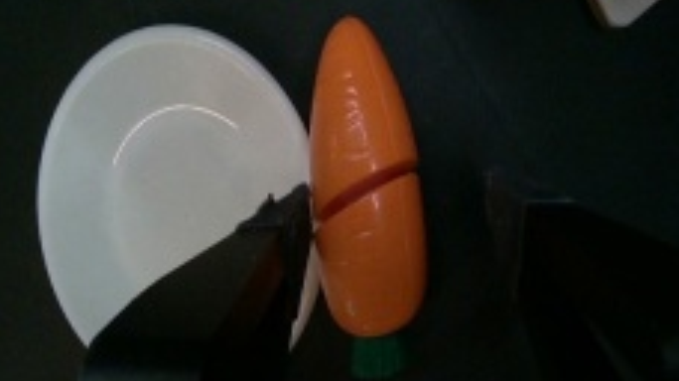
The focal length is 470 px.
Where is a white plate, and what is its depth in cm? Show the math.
Location: (168, 138)
Opposite edges: (42, 235), (262, 72)
Size in pixels = sqrt((262 - 42)**2 + (235 - 72)**2) = 274 px
Actual size ~ 8.2 cm
Distance from the camera = focal length * actual size / size in pixels = 470 * 8.2 / 274 = 14.1 cm
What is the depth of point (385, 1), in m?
0.150
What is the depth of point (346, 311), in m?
0.134
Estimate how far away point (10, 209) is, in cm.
16.2
